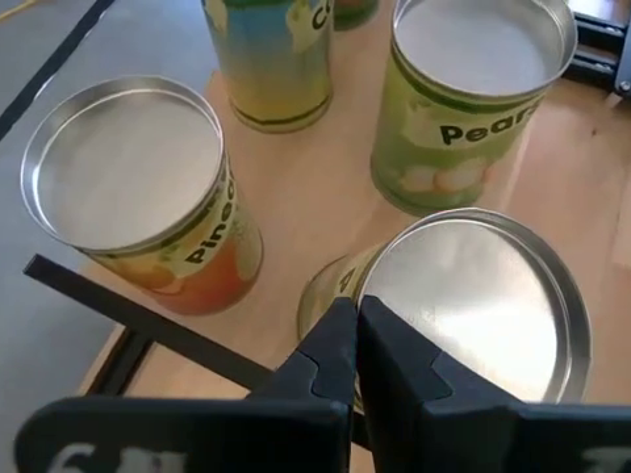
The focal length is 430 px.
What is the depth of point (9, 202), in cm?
138.2
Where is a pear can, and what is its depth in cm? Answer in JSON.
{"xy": [466, 91], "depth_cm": 15.2}
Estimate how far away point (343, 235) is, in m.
0.235
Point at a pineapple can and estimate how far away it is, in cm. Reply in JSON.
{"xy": [138, 197], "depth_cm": 14.1}
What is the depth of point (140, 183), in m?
0.143
